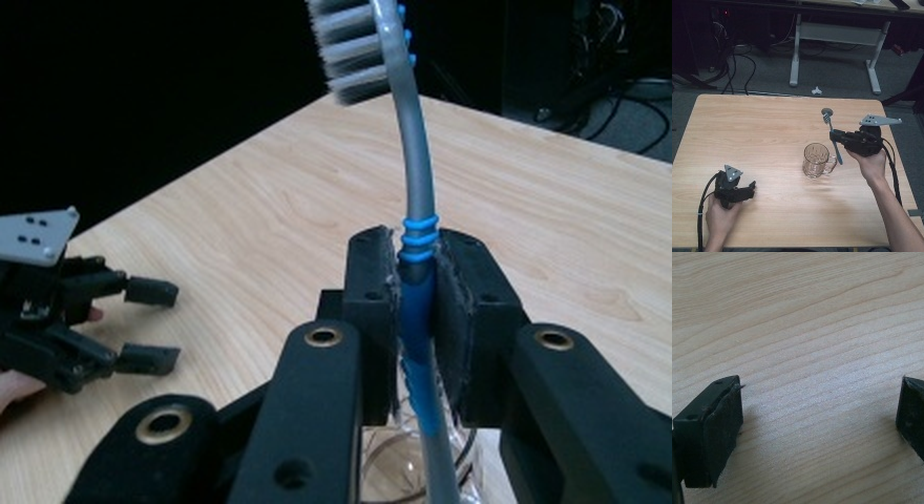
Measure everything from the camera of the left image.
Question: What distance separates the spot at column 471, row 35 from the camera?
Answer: ~115.1 centimeters

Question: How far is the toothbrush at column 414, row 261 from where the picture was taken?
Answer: ~9.5 centimeters

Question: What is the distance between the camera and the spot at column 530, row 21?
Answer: ~139.0 centimeters

